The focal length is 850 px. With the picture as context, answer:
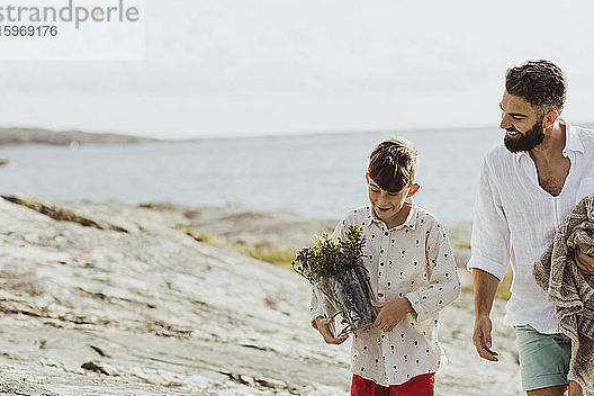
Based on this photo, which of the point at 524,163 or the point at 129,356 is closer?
the point at 524,163

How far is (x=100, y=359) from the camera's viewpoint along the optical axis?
253 inches

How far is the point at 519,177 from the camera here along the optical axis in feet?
14.1

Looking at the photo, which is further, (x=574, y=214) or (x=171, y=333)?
(x=171, y=333)

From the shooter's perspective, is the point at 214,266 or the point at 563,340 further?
the point at 214,266

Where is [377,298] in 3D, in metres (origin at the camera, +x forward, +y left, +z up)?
(4.33, -0.41, -0.51)

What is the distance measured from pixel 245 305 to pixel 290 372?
1.83 m

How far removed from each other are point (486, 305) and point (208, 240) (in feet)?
27.8

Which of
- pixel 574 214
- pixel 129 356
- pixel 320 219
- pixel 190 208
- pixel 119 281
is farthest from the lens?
pixel 190 208

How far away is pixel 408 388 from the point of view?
4282 mm

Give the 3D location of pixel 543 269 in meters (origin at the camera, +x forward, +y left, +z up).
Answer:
(4.02, -1.17, -0.34)

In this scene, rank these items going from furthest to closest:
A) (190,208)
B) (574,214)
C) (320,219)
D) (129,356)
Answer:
1. (190,208)
2. (320,219)
3. (129,356)
4. (574,214)

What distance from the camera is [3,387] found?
492 centimetres

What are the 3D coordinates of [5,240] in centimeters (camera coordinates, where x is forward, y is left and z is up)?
(871, 297, -43)

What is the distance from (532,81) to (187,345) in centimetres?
422

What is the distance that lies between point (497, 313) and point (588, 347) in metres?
6.29

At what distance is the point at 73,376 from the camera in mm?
5675

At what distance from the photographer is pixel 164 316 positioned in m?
7.81

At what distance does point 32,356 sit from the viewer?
6163 millimetres

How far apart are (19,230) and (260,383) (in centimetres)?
384

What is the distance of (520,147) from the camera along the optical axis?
4.15m

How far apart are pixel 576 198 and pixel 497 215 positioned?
1.48 ft

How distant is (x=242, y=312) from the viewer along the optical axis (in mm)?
8334
